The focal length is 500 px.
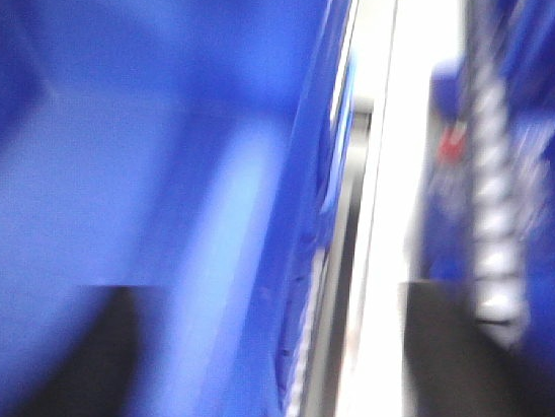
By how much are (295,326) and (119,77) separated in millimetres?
320

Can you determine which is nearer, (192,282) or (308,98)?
(308,98)

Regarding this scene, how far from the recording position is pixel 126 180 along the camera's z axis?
438 mm

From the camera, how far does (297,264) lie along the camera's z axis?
23.5 cm

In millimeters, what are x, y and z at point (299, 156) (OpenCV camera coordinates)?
(10, -24, 235)

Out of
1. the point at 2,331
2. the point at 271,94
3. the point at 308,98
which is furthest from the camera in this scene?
the point at 271,94

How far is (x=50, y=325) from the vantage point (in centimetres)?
36.1

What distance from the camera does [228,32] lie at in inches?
16.71

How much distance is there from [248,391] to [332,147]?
0.687 ft

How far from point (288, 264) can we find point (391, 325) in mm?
186

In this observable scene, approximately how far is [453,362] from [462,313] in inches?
0.55

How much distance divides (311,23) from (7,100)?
0.289 meters

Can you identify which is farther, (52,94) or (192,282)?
(52,94)

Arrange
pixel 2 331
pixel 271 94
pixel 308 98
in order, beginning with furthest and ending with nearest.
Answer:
1. pixel 271 94
2. pixel 2 331
3. pixel 308 98

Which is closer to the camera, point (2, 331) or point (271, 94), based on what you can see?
point (2, 331)

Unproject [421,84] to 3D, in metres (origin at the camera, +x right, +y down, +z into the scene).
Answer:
(0.143, -0.123, 0.499)

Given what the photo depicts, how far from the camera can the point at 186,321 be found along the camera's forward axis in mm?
362

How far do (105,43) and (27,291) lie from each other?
228 millimetres

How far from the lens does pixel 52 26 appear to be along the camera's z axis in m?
0.448

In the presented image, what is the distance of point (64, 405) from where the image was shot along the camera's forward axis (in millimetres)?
80

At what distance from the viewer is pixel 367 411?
33.8 centimetres

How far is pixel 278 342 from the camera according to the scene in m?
0.206

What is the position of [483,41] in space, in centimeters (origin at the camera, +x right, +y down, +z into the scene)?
(20.0, -16.2, 48.7)
